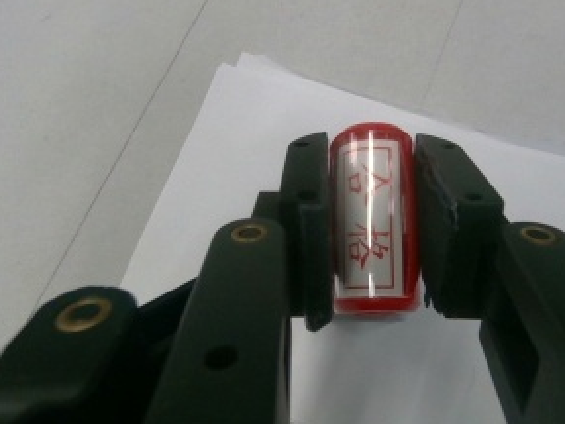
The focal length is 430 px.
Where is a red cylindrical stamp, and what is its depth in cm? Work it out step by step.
Pixel: (371, 148)
Edge pixels: (369, 122), (378, 312)
Apparent size = √((378 - 369)² + (312 - 122)²) = 190 px
True size ≈ 4.8 cm
Distance = focal length × true size / apparent size = 430 × 4.8 / 190 = 10.9 cm
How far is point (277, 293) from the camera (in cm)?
6.5
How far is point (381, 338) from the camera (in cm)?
13.1
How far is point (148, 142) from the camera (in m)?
0.148
